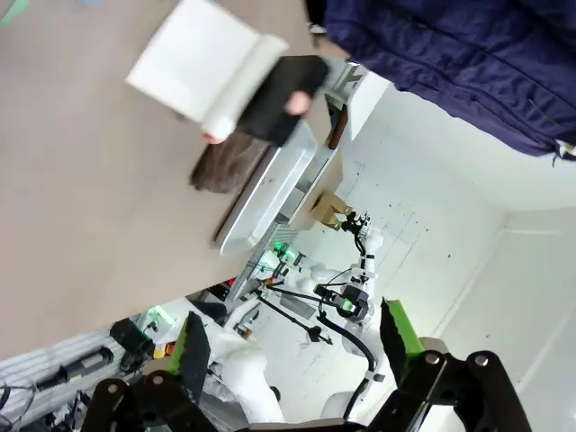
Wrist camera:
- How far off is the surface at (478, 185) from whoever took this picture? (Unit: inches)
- 145.2 in
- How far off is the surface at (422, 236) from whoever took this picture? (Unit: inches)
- 155.1 in
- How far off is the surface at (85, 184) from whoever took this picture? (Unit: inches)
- 11.0 in
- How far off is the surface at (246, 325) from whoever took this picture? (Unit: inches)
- 115.7 in
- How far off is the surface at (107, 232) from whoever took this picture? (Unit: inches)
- 14.0 in
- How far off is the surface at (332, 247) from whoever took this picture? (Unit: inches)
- 166.7 in
